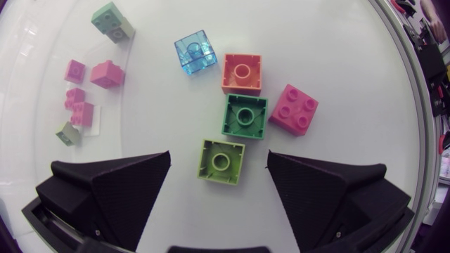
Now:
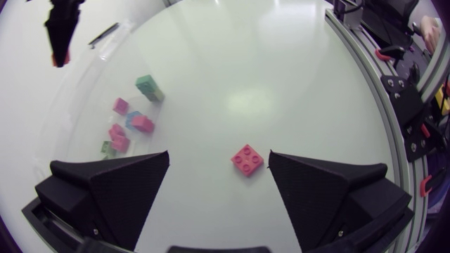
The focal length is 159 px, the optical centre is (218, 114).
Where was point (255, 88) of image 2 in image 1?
[272, 7]
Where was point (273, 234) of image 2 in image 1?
hidden
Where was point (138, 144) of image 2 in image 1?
[106, 109]
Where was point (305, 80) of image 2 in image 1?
[329, 7]
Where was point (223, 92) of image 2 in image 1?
[226, 11]
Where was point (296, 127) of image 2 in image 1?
[337, 59]
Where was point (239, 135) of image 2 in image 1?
[267, 68]
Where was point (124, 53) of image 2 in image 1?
out of view
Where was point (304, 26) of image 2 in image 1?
out of view
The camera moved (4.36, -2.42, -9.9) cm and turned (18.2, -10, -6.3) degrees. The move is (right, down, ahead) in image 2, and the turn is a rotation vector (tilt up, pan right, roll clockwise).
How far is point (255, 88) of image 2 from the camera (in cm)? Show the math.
In image 1: (272, 7)
Lens distortion: too large to triangulate
Depth ≈ 27.6 cm
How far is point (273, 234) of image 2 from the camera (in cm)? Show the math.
In image 1: hidden, so can't triangulate
Depth ≈ 15.3 cm
